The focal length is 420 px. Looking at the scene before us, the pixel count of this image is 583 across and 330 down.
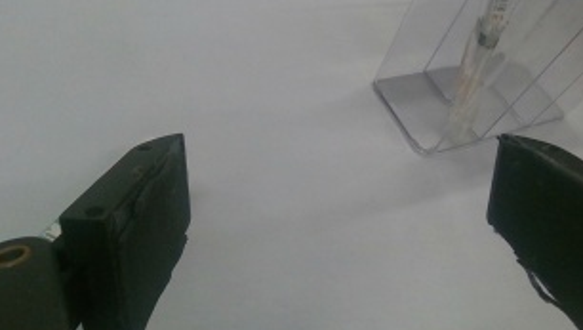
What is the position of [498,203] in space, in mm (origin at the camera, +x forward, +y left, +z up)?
(94, -47, -9)

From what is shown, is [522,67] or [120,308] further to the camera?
[522,67]

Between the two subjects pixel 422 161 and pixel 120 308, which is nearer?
pixel 120 308

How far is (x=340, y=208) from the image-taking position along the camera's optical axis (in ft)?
0.640

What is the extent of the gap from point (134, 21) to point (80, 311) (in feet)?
0.693

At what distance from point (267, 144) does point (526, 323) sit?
0.143 metres

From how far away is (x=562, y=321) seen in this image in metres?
0.184

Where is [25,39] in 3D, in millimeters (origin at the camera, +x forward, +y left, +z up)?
(215, 139, 66)

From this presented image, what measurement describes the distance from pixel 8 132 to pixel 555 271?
0.207 meters

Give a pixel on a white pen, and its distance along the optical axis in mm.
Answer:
[490,29], 169 mm

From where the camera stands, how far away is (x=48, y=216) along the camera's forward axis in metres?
0.165

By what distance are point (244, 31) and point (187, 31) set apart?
3.5cm

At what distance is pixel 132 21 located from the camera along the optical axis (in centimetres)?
23.9

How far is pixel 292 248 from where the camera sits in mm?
178

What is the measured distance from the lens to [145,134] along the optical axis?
197 mm

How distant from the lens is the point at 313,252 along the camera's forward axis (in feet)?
0.590

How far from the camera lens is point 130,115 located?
20.1 cm

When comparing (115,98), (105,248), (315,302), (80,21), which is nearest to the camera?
(105,248)
